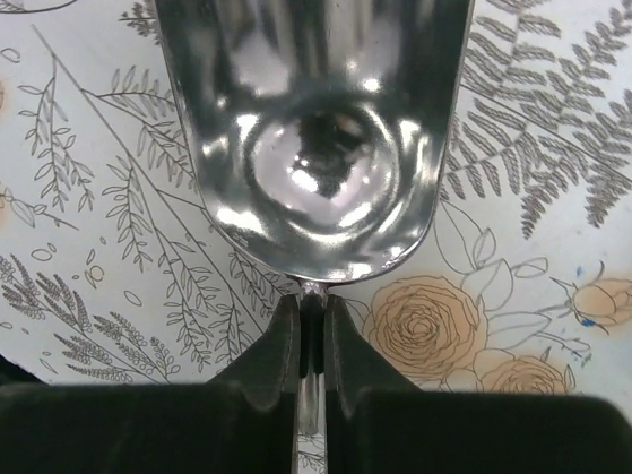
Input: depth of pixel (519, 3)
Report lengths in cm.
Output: 11.8 centimeters
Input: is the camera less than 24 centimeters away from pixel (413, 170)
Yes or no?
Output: Yes
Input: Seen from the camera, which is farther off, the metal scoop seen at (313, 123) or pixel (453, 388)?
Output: Pixel (453, 388)
